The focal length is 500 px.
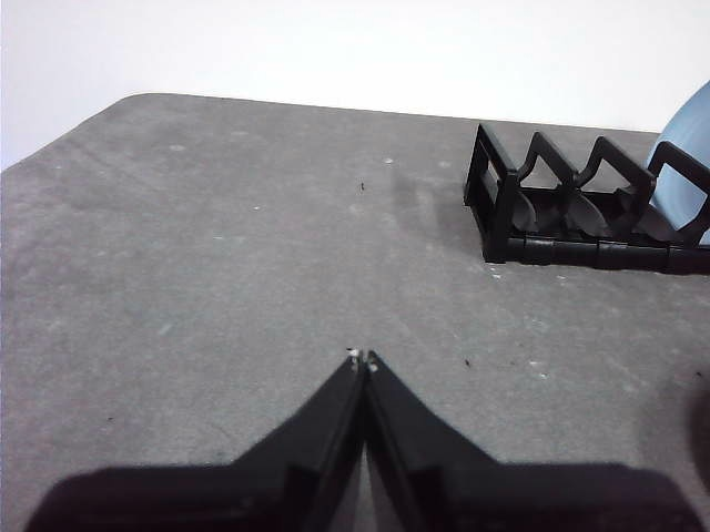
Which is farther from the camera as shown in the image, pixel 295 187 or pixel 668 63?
pixel 668 63

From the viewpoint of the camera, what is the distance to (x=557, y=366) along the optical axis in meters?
0.31

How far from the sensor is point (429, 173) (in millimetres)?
554

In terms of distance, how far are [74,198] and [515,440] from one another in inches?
15.80

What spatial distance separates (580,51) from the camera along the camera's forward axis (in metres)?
0.70

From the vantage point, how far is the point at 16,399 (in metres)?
0.26

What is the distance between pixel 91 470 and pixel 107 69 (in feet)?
2.13

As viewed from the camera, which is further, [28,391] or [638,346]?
[638,346]

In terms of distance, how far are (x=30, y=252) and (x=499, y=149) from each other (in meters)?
0.37

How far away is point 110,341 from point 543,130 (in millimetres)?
645

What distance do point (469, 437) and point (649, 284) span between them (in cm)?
22.5

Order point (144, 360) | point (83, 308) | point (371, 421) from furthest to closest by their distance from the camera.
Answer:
point (83, 308)
point (144, 360)
point (371, 421)

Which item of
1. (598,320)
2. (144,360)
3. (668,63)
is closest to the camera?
(144,360)

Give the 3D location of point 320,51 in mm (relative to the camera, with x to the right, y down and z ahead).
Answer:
(-60, -298, 699)

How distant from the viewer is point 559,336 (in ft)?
1.09

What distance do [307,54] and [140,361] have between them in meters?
0.55

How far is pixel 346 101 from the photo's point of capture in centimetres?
73.6

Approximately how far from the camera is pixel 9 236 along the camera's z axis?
0.38 metres

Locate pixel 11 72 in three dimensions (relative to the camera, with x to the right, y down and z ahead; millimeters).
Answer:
(-495, -274, 708)

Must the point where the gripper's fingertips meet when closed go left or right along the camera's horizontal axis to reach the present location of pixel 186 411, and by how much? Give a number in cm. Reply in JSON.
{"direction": "left", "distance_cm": 9.0}

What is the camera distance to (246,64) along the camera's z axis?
70.8 centimetres

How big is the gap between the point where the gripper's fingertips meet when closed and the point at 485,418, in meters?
0.16

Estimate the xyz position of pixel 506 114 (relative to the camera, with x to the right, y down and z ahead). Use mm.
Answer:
(213, -226, 752)

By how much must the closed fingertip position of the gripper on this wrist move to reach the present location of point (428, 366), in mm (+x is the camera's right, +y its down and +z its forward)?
(39, 33, 168)

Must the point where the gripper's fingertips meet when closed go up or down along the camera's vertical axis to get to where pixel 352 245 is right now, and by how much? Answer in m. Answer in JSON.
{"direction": "up", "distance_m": 0.044}

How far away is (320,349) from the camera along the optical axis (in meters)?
0.30

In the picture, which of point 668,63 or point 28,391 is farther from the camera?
point 668,63
